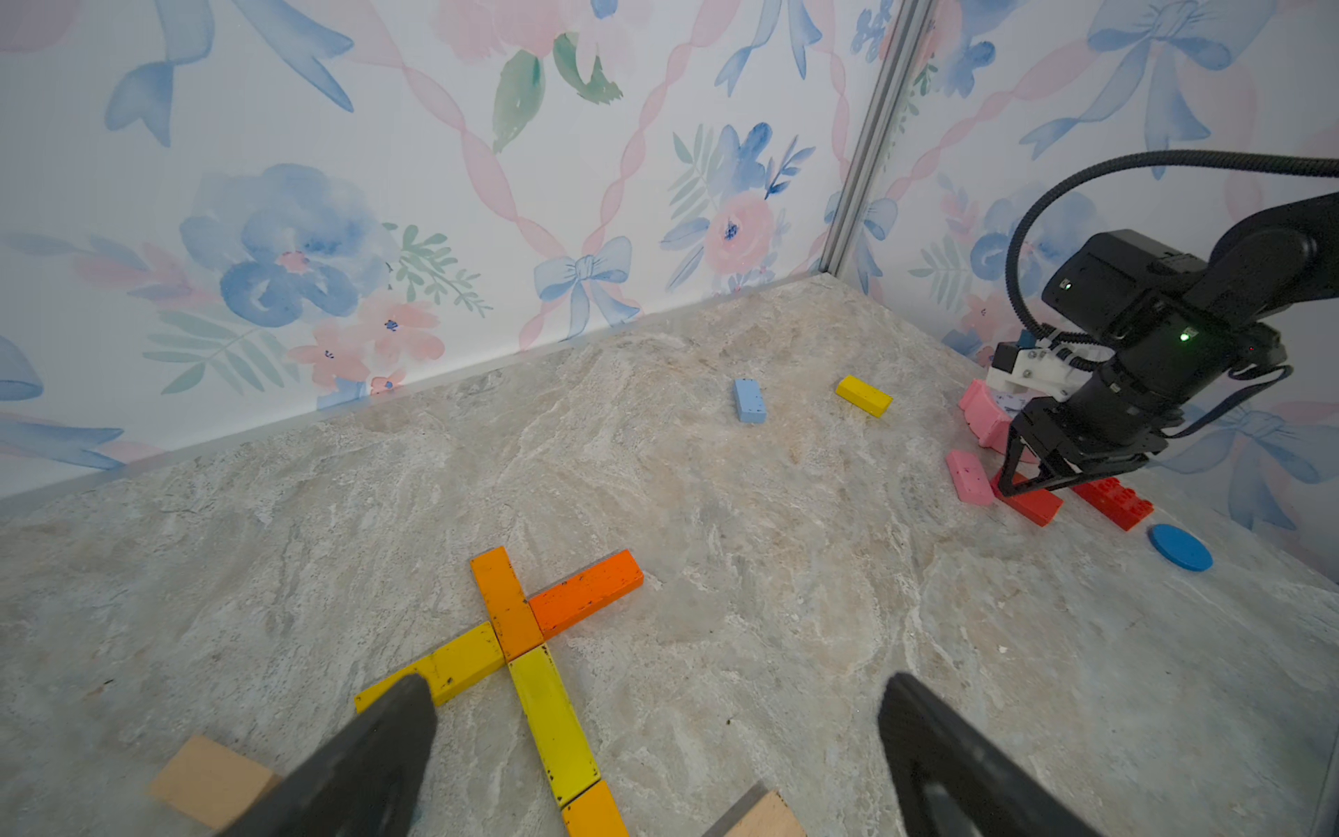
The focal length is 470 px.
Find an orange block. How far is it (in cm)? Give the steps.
Pixel: (611, 579)
Edge pixels: (537, 620), (636, 562)
Size in the image = sqrt((636 - 537)^2 + (620 - 562)^2) = 115 px
Actual size: about 8.5 cm
Distance from the camera = focal length * actual size / size in the image = 470 * 8.5 / 115 = 34.7 cm
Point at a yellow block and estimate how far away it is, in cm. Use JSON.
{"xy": [560, 739], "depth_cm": 29.9}
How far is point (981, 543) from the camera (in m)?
0.46
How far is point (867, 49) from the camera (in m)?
0.66
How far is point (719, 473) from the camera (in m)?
0.48
